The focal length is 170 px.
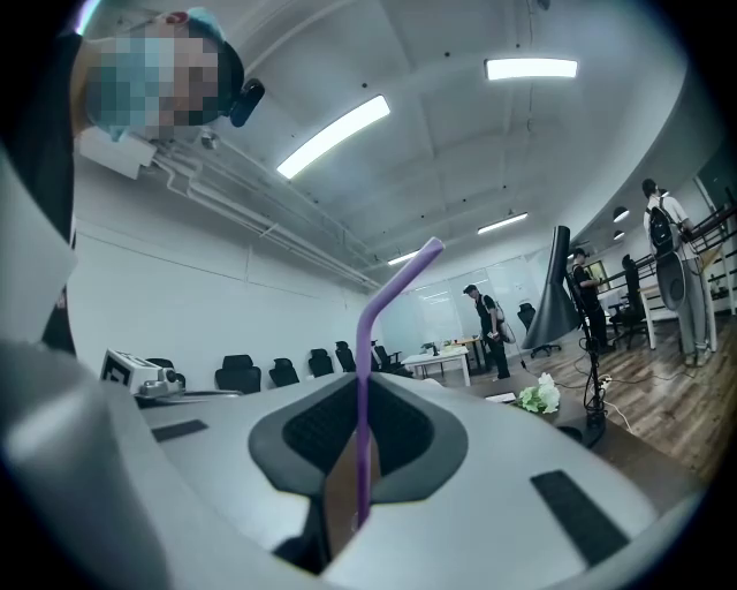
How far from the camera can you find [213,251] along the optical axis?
70.82 inches

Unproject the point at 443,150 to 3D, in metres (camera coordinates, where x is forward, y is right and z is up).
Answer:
(2.292, 1.267, 2.355)

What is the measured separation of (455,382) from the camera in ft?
9.668

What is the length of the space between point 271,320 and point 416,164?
3.473m

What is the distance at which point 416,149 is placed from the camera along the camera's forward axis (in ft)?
7.437

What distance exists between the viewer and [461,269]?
435.6cm

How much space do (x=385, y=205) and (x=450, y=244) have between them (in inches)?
93.23

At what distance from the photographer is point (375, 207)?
349.0 cm

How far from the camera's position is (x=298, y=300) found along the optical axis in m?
2.936

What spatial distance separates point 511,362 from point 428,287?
2.770 meters

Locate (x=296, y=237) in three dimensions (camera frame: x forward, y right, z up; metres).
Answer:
(2.470, -1.085, 0.813)

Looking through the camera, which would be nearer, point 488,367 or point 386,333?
point 488,367

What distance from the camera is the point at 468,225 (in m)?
4.235

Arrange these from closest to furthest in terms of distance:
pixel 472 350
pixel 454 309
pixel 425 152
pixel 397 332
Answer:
pixel 425 152 → pixel 472 350 → pixel 454 309 → pixel 397 332

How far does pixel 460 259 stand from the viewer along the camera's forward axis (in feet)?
14.510

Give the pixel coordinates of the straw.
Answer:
(363, 380)

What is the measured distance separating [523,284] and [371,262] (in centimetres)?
424.0

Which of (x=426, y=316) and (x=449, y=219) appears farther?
(x=426, y=316)
